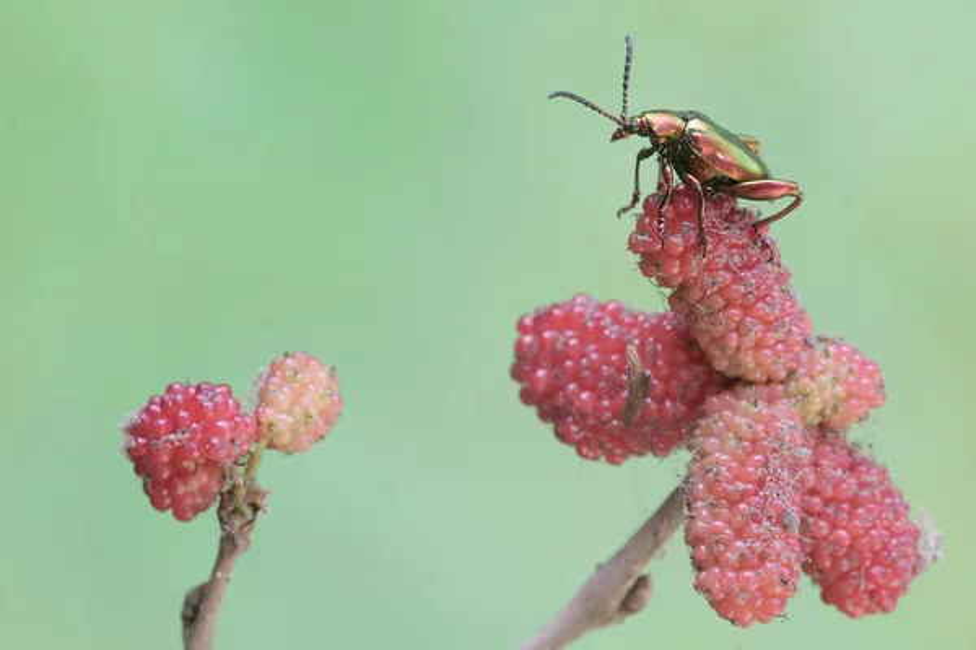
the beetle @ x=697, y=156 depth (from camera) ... 6.5 inches
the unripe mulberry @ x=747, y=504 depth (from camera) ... 6.2 inches
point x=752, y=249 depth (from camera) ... 6.4 inches
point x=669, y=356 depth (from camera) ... 6.8 inches
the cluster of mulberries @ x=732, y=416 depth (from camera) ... 6.5 inches
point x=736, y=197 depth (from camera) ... 6.6 inches
